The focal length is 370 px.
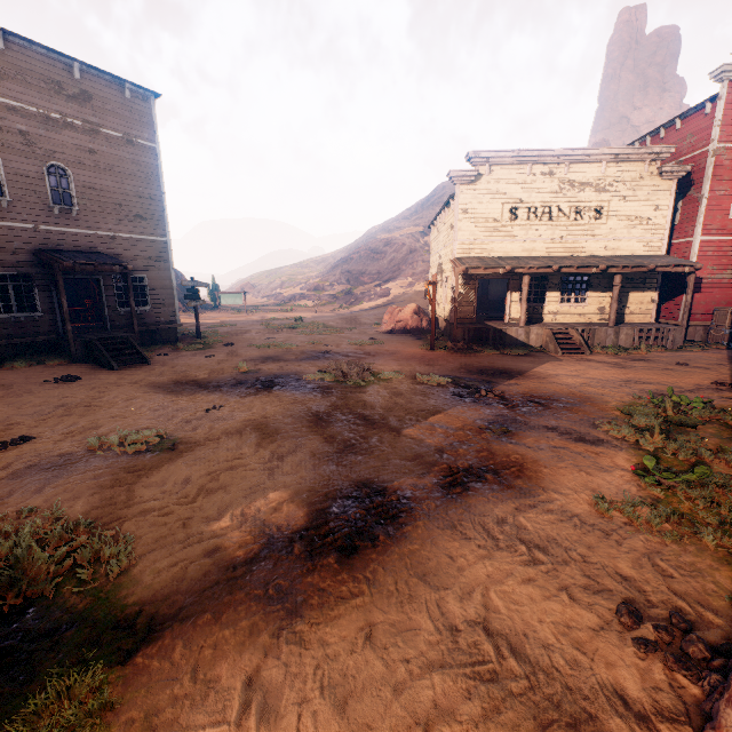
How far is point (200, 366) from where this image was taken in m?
13.4

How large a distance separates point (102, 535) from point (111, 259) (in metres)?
13.6

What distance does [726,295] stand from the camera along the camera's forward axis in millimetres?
18016

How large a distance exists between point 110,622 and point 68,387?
9.97 metres

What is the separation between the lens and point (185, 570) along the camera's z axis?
3.90 meters

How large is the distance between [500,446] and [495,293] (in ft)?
70.9

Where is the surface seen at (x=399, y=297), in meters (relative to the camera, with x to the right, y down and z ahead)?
(3.67, -7.40, 39.81)

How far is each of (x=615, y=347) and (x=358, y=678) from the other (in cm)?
1812

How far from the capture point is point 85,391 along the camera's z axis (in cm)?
1031

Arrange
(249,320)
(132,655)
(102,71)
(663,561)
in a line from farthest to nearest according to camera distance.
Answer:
(249,320)
(102,71)
(663,561)
(132,655)

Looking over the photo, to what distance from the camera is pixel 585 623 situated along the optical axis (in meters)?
3.24

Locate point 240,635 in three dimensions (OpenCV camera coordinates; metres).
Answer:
(-1.08, 2.32, 3.15)

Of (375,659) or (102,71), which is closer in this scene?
(375,659)

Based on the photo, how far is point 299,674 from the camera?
285 centimetres

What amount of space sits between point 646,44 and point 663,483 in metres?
118

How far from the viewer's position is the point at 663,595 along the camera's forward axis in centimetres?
351

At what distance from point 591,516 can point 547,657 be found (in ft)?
7.79

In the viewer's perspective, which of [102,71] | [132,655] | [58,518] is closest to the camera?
[132,655]

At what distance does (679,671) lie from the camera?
281cm

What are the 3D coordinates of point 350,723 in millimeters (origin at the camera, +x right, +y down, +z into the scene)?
(-106, 2453, 2512)

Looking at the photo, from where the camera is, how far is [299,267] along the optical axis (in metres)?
76.5

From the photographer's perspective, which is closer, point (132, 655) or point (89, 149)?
point (132, 655)

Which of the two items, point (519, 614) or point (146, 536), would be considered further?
point (146, 536)
